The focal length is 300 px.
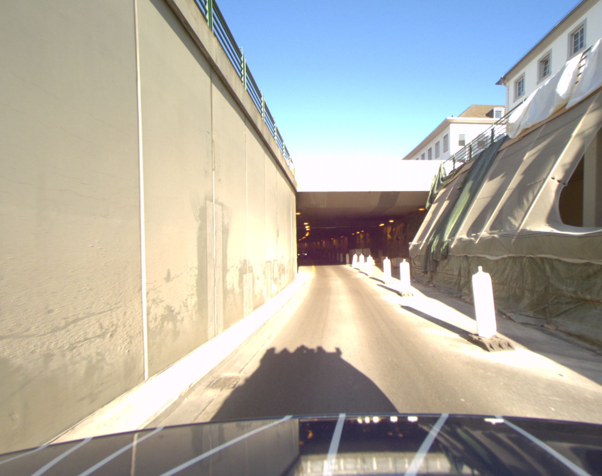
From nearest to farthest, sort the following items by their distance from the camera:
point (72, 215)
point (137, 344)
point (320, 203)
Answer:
1. point (72, 215)
2. point (137, 344)
3. point (320, 203)

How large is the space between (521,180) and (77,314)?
9340 mm

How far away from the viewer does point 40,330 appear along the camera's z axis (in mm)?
2644

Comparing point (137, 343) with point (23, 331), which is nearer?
point (23, 331)

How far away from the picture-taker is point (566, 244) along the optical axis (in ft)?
14.6

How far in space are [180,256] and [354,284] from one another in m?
11.7

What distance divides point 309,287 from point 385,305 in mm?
6250

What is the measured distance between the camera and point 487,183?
974cm

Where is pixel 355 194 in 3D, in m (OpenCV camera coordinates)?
(3.32, -2.50, 17.62)

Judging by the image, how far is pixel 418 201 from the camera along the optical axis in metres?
18.1

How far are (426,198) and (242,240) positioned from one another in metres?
13.8

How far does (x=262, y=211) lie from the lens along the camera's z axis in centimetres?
949

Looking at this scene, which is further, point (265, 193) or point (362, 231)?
point (362, 231)

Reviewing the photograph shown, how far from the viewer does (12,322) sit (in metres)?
2.46

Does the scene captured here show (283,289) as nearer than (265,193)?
No

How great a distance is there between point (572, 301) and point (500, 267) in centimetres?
244

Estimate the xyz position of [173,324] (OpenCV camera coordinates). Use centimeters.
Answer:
(-174, 122, 447)

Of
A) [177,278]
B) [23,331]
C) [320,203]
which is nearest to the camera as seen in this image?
[23,331]

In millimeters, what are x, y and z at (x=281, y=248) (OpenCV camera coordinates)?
(-695, 448, 12577)

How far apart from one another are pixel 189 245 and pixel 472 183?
10.8m

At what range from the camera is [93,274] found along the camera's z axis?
3194 mm

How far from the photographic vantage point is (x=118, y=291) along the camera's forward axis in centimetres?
351

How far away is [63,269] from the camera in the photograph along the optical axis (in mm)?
2875
